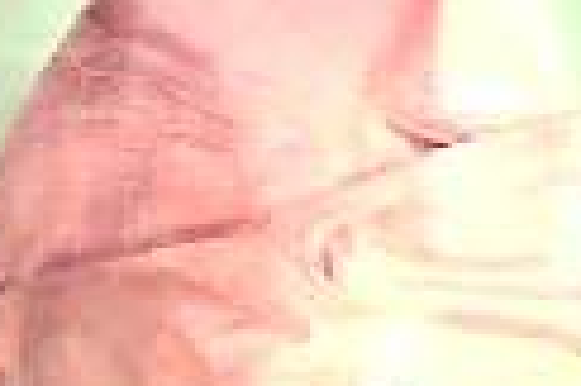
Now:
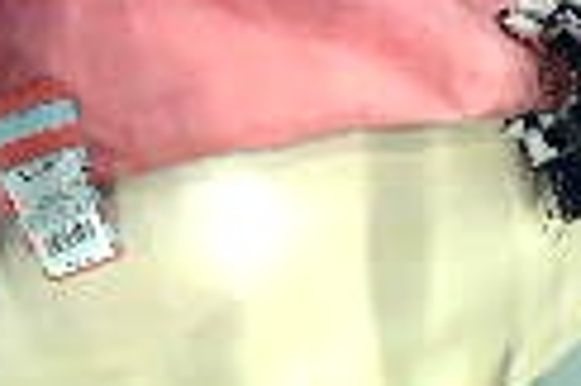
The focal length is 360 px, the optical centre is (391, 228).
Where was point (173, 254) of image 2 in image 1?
out of view
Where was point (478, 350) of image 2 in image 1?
out of view
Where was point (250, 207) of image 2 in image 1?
out of view
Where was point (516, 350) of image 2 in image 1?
out of view
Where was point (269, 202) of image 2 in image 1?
out of view
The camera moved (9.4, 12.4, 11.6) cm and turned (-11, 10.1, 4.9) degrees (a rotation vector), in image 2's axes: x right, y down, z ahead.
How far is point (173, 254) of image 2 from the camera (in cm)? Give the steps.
Same point in image 1: out of view, so can't triangulate
Depth by eye ≈ 16.8 cm
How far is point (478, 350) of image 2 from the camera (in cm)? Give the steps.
Same point in image 1: out of view, so can't triangulate
Depth by eye ≈ 37.4 cm
